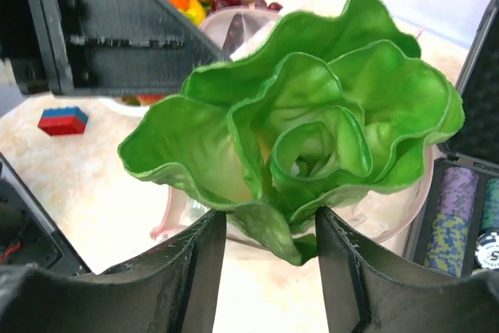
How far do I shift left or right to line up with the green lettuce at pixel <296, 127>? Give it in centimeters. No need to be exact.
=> right by 1 cm
